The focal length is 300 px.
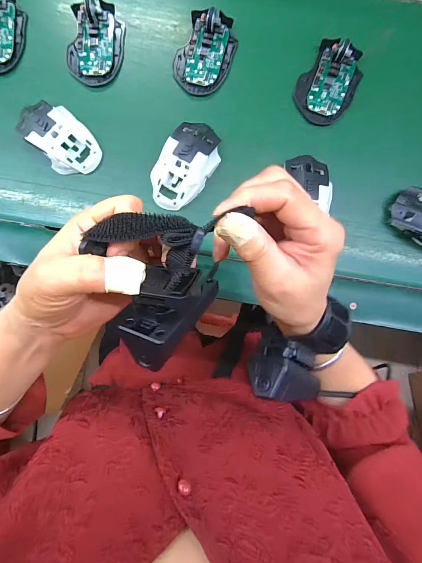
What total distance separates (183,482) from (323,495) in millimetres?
97

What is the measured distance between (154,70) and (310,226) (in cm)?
35.1

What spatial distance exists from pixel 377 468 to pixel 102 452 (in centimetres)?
22.5

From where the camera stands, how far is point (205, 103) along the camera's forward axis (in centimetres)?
36.9

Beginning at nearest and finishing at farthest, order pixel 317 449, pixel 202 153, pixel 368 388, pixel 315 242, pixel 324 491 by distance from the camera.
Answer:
pixel 315 242
pixel 324 491
pixel 317 449
pixel 368 388
pixel 202 153

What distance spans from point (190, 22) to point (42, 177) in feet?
0.954

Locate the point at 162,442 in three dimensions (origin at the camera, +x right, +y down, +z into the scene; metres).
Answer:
(-0.036, 0.115, 0.234)

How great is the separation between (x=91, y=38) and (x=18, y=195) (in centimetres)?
23.1

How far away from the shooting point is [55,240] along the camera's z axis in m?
0.187

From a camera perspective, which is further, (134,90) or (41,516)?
(134,90)

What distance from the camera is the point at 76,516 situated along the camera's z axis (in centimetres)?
19.3

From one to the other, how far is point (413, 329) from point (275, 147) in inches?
11.40

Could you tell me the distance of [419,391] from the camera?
108.2 centimetres

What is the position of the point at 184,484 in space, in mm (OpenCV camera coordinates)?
(-18, 131, 215)

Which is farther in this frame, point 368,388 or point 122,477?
point 368,388

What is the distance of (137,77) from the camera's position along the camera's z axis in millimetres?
369

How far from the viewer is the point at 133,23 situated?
14.39 inches

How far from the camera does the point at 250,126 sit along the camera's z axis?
36.9 centimetres

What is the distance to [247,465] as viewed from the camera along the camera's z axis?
0.781ft

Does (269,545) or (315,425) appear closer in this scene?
(269,545)

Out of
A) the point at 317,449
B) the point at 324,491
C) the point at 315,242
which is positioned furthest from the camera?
the point at 317,449

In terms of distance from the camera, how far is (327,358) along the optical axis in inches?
10.02

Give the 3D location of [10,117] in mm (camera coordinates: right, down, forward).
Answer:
(-266, -220, 363)
